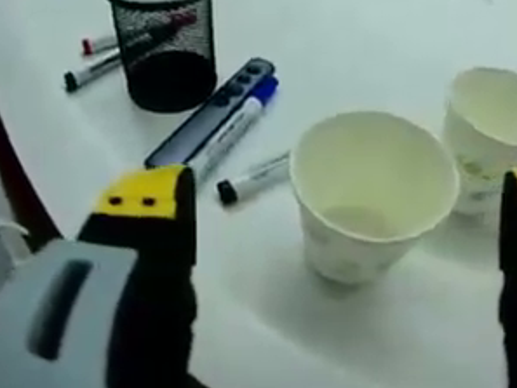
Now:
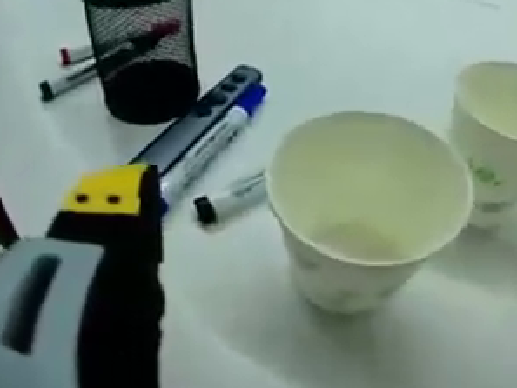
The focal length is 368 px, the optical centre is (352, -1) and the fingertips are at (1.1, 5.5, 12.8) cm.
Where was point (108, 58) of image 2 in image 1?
[129, 48]
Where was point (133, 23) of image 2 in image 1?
[154, 17]
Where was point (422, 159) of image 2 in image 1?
[417, 154]
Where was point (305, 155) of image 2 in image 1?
[320, 149]
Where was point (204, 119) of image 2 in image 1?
[223, 109]
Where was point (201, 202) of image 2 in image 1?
[223, 186]
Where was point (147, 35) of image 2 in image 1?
[164, 26]
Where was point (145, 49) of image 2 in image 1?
[163, 40]
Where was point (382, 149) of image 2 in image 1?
[384, 144]
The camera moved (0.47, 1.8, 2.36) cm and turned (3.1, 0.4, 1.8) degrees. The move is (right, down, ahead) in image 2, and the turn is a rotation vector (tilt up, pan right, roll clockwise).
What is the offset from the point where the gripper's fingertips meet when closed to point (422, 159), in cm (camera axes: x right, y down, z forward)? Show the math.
Match in image 1: (417, 154)
Lens distortion: large, but it mostly cancels out here
Corrected for the turn = (417, 154) rotated by (-3.1, -0.4, -1.8) degrees = (421, 176)
Disparity in y = 176 - 159 = 17 px
Pixels from centre = 176 - (-1) = 177 px
Depth = (focal length · move down - pixels from centre · move ahead) / disparity = (368 · 1.8 - 177 · 2.36) / 17 = (662.4 - 417.72) / 17 = 244.68 / 17 = 14.4 cm
Right of the camera ≈ 2.9 cm
Down from the camera ≈ 6.8 cm
Offset = (right, down, depth) - fingertips = (2.9, 6.8, 14.4) - (1.1, 5.5, 12.8) = (1.8, 1.3, 1.6) cm
Would closing now pinch that exact spot? no
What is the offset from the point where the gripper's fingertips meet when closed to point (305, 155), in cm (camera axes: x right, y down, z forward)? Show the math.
Match in image 1: (320, 149)
Lens distortion: large, but it mostly cancels out here
Corrected for the turn = (320, 149) rotated by (-3.1, -0.4, -1.8) degrees = (322, 174)
Disparity in y = 174 - 155 = 19 px
Pixels from centre = 174 - (-1) = 175 px
Depth = (focal length · move down - pixels from centre · move ahead) / disparity = (368 · 1.8 - 175 · 2.36) / 19 = (662.4 - 413) / 19 = 249.4 / 19 = 13.1 cm
Right of the camera ≈ -1.8 cm
Down from the camera ≈ 6.0 cm
Offset = (right, down, depth) - fingertips = (-1.8, 6.0, 13.1) - (1.1, 5.5, 12.8) = (-2.9, 0.5, 0.3) cm
Would closing now pinch that exact spot? maybe
